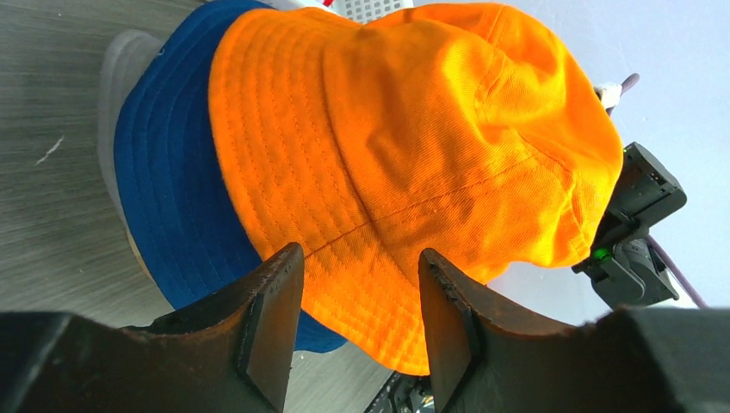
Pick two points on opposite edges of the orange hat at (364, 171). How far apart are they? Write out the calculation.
Real span ≈ 17.8 cm
Opposite edges: (258, 250), (553, 33)
Span in the image = sqrt((553 - 258)^2 + (250 - 33)^2) = 366 px
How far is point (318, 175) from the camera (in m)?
0.155
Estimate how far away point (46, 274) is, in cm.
22.9
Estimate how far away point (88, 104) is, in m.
0.259
